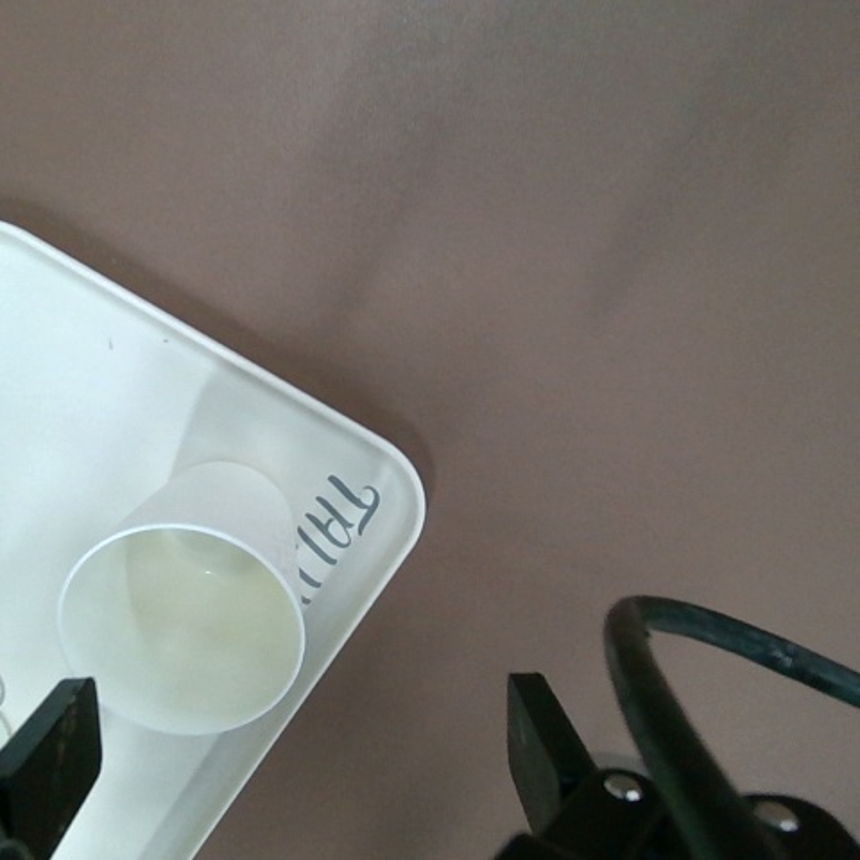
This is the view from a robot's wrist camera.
- To get the tray @ x=27, y=398 straight ahead of the gripper, up or down in its camera view?
- up
- Forward distance along the tool axis, fingertips to the tray @ x=27, y=398 (inches)?
- 4.8 inches
- How much approach distance remains between the fingertips and the cup @ x=178, y=610 (inches)?
- 4.1 inches
